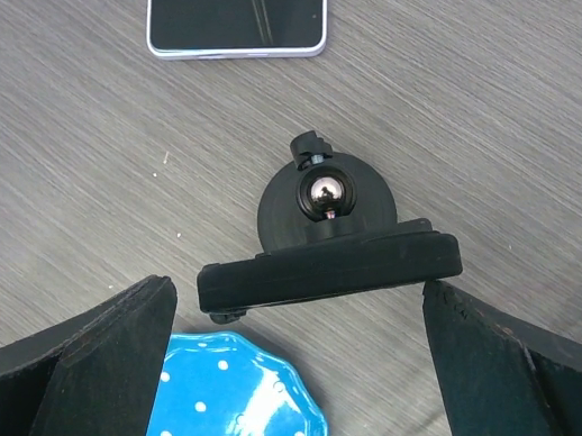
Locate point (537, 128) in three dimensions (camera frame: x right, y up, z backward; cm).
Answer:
(20.1, 7.3, -35.4)

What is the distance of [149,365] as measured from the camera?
127 millimetres

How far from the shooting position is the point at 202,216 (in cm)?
37.3

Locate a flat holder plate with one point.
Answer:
[329,268]

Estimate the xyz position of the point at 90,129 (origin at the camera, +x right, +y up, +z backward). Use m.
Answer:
(-0.173, 0.076, -0.391)

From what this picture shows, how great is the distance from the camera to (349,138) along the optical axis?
0.368 meters

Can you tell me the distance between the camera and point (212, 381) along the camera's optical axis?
349mm

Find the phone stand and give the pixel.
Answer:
(326, 202)

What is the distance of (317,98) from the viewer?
0.374 metres

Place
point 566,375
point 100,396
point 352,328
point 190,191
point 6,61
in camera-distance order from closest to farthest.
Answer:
point 566,375
point 100,396
point 352,328
point 190,191
point 6,61

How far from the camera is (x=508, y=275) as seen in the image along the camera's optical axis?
0.344m

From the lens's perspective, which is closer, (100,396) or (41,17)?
(100,396)

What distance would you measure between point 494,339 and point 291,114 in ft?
1.006

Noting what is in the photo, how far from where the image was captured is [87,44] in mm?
399

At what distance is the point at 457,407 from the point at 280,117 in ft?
0.979

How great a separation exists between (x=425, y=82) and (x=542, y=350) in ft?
1.053

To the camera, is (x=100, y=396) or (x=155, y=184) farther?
(x=155, y=184)

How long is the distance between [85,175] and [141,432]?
315 millimetres

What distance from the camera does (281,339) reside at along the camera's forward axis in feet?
1.171
